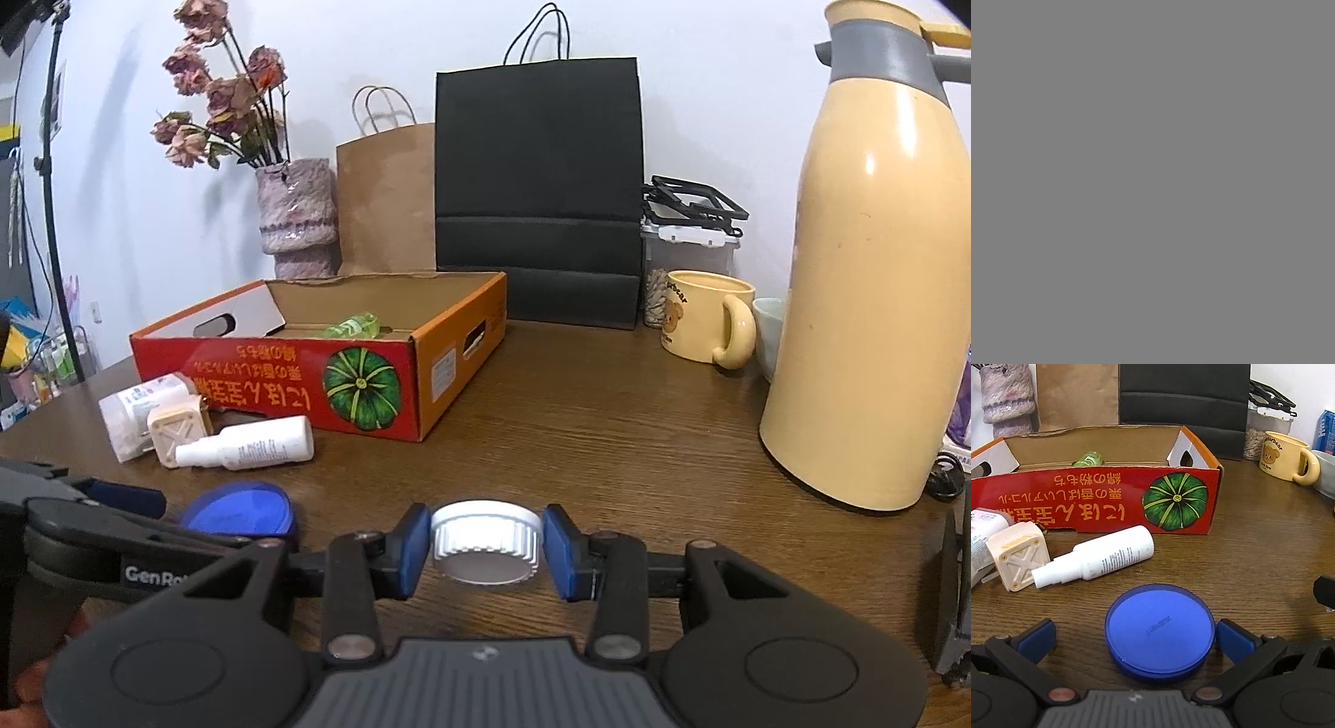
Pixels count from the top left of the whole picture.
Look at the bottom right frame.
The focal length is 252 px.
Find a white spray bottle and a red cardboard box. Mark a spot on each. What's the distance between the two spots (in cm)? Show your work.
White spray bottle: at (1100, 556), depth: about 18.4 cm
Red cardboard box: at (1077, 499), depth: about 22.3 cm
Offset across the image: about 6.0 cm
Depth offset = 22.3 - 18.4 = 3.9 cm
Distance = sqrt(offset across the image^2 + depth offset^2) = sqrt(6.0^2 + 3.9^2) = 7.2 cm
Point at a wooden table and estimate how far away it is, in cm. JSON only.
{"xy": [1256, 544], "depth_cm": 23.9}
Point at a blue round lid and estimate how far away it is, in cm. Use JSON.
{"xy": [1159, 634], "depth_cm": 14.3}
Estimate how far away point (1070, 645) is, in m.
0.152
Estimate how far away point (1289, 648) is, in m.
0.083
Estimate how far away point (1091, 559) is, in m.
0.182
